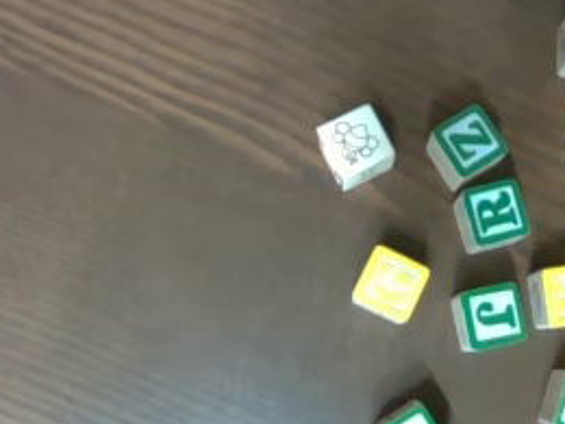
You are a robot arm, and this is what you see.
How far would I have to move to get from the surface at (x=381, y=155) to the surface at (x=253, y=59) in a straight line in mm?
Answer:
95 mm.
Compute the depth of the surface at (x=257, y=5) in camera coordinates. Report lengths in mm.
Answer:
409 mm.
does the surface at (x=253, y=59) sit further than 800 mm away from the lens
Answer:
No.
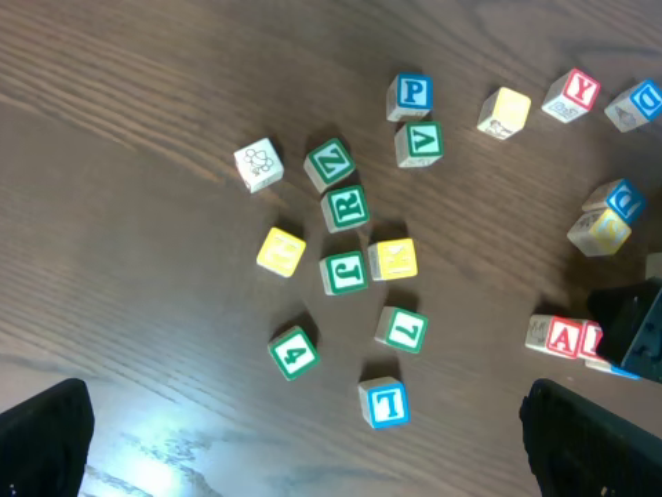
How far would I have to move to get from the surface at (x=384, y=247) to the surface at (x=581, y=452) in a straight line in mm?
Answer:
288 mm.
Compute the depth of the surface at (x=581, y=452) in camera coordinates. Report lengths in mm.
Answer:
77 mm.
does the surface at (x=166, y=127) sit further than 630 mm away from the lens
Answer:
No.
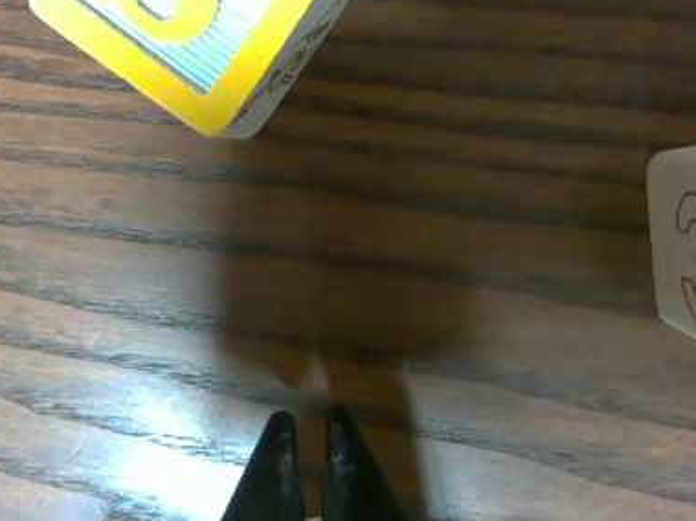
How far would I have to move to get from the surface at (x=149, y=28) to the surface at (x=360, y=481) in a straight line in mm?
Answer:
60 mm.
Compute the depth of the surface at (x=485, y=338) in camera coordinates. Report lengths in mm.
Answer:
108 mm.
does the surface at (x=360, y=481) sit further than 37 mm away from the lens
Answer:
Yes.
